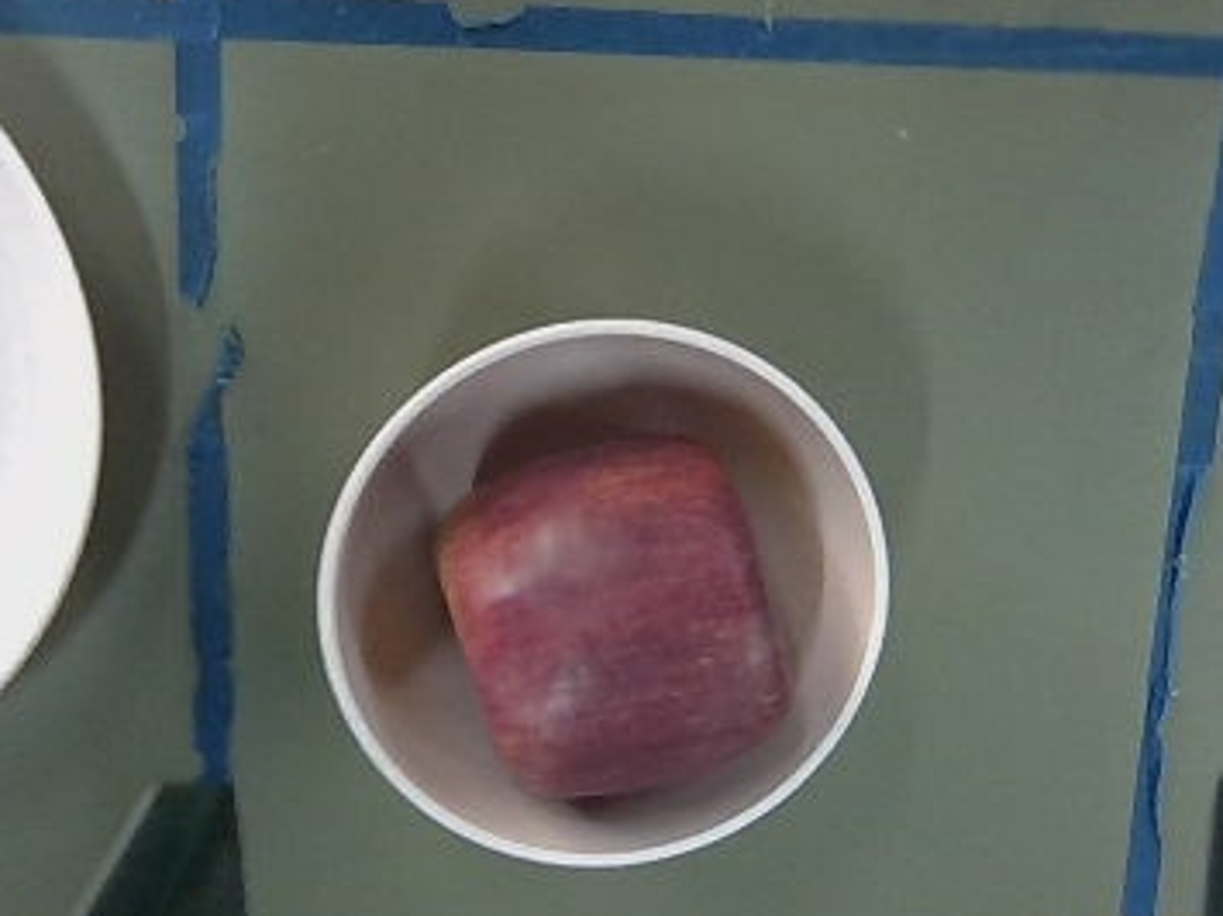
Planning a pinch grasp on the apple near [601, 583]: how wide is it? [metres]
0.060 m
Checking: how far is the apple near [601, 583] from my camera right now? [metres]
0.317 m
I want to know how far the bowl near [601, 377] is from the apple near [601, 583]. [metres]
0.061 m
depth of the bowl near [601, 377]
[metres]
0.362 m
